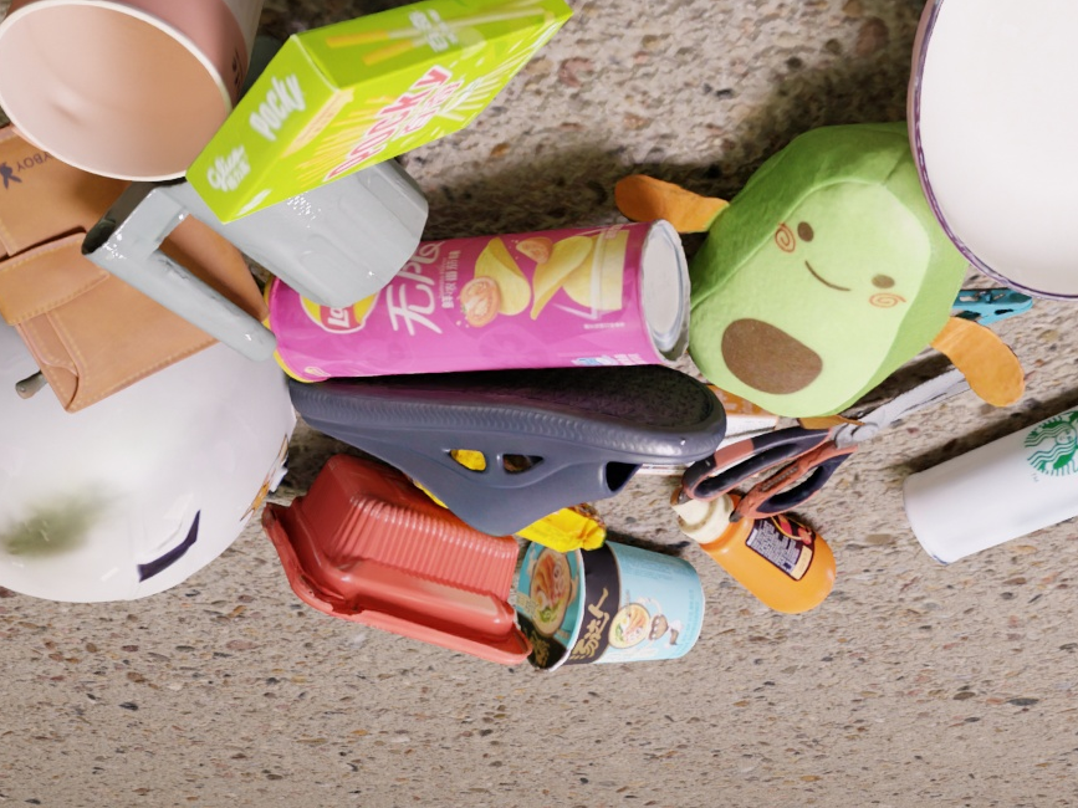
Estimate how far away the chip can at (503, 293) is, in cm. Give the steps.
Edges: (267, 317), (689, 293)
Actual size across the view ≈ 21.3 cm
Size in pixels = sqrt((689 - 267)^2 + (317 - 293)^2) = 423 px
Focal length ≈ 1140 px
Depth = focal length * actual size / size in pixels = 1140 * 21.3 / 423 = 57.4 cm
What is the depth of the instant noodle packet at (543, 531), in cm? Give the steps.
Edges: (417, 483), (584, 550)
Actual size across the view ≈ 11.9 cm
Size in pixels = sqrt((584 - 417)^2 + (550 - 483)^2) = 180 px
Depth = focal length * actual size / size in pixels = 1140 * 11.9 / 180 = 75.4 cm
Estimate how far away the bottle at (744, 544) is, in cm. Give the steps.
Edges: (674, 490), (813, 608)
Actual size across the view ≈ 13.4 cm
Size in pixels = sqrt((813 - 674)^2 + (608 - 490)^2) = 182 px
Depth = focal length * actual size / size in pixels = 1140 * 13.4 / 182 = 83.9 cm
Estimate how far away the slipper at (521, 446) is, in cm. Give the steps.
Edges: (305, 424), (724, 407)
Actual size across the view ≈ 22.9 cm
Size in pixels = sqrt((724 - 305)^2 + (424 - 407)^2) = 419 px
Depth = focal length * actual size / size in pixels = 1140 * 22.9 / 419 = 62.3 cm
